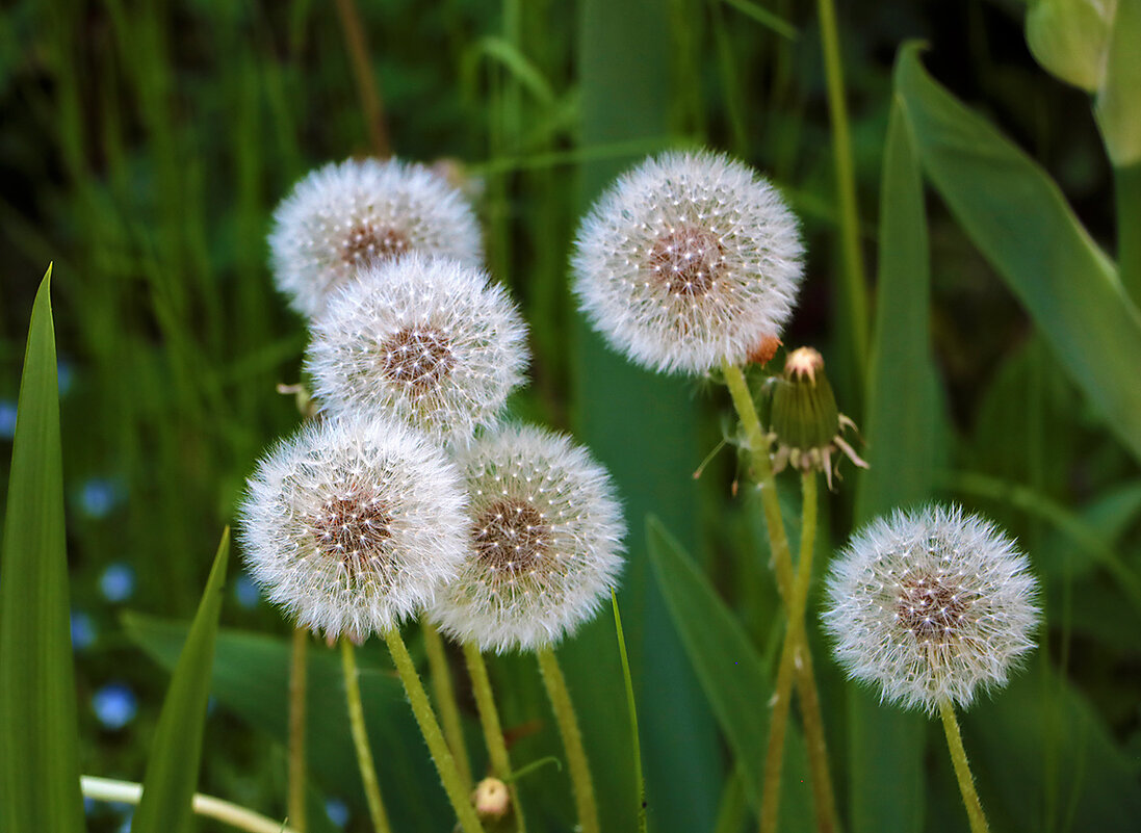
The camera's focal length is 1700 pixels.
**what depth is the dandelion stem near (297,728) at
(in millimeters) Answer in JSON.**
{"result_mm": 371}

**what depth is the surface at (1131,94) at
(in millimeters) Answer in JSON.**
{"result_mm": 396}

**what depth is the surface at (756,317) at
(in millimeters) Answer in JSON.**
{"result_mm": 319}

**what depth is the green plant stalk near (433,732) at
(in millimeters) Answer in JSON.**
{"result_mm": 299}

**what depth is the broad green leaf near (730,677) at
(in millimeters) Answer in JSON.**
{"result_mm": 368}

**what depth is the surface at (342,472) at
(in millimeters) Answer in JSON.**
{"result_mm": 298}

